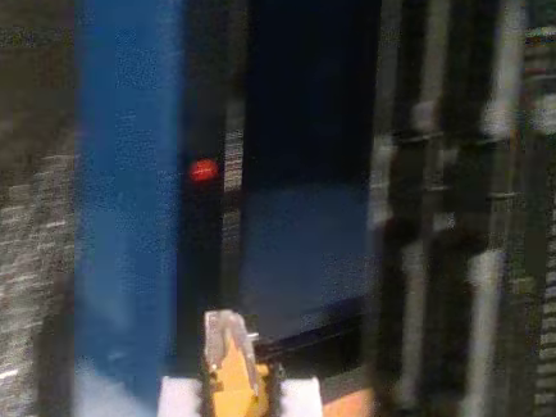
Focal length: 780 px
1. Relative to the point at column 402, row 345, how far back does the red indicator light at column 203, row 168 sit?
My estimate is 7.4 cm.
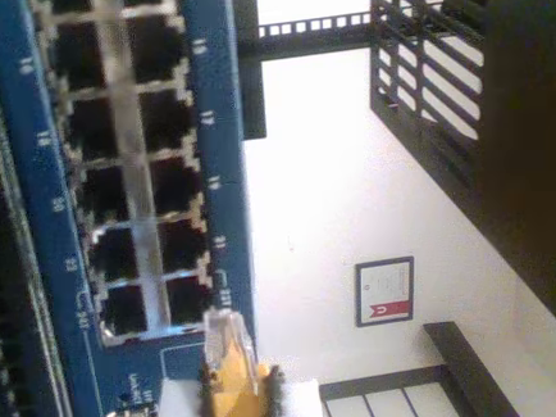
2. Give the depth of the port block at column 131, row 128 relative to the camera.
15.2 cm from the camera.
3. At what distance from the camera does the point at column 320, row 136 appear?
The point at column 320, row 136 sits about 492.3 cm away.
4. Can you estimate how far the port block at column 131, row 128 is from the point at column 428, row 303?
It's about 611.8 cm.
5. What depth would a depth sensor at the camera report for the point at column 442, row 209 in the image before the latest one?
Its depth is about 30.7 cm.
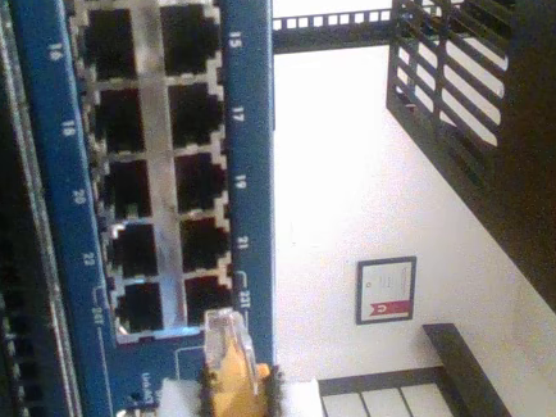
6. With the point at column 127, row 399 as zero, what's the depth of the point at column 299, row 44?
About 76.9 cm.
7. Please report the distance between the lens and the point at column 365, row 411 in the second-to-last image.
523.1 cm.
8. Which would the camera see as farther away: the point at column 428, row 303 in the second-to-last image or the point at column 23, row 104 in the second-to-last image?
The point at column 428, row 303 in the second-to-last image, it's more distant.
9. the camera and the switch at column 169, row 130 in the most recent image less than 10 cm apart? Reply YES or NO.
NO
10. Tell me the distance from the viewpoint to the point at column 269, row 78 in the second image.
Looks like 462.8 cm.
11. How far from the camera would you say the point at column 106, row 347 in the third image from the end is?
Its depth is about 40.8 cm.
